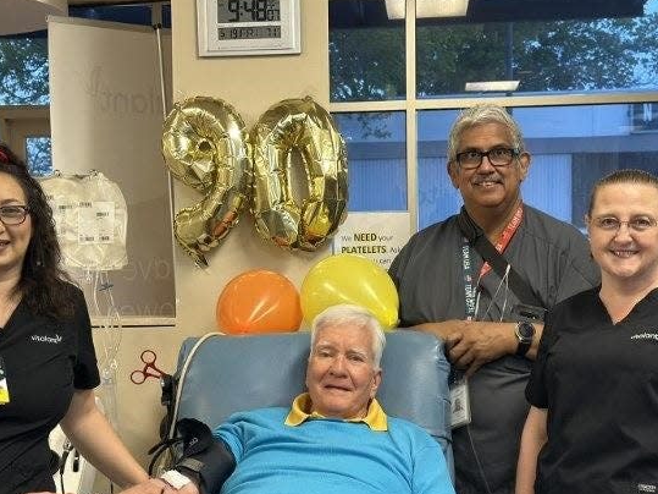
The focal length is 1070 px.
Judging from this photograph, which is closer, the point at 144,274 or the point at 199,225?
the point at 199,225

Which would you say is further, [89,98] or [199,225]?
[89,98]

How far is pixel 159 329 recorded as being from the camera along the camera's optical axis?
122 inches

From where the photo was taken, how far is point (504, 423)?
2.53 meters

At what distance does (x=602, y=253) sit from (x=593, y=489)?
17.9 inches

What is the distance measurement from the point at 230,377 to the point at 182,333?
1.82 ft

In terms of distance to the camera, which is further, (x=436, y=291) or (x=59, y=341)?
(x=436, y=291)

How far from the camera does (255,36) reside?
308 centimetres

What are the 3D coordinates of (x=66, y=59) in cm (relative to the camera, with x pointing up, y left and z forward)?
(64, 89, 362)

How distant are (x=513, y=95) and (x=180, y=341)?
3.93 meters

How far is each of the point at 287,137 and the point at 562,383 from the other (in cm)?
120

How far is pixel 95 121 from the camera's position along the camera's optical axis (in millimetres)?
3720

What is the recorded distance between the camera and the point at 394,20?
6.52 metres

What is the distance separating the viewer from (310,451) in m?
2.32

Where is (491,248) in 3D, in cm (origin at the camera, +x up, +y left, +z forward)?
(0, -39, 258)

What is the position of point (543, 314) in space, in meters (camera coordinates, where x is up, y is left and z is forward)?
(-0.16, -0.50, 2.52)

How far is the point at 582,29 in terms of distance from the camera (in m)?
6.53

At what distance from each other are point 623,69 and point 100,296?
171 inches

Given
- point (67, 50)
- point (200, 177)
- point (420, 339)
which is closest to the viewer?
point (420, 339)

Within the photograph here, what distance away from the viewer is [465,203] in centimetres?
265

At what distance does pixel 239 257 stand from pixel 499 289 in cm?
88

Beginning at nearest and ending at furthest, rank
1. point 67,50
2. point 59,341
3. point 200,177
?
1. point 59,341
2. point 200,177
3. point 67,50

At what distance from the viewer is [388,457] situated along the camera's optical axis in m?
2.30
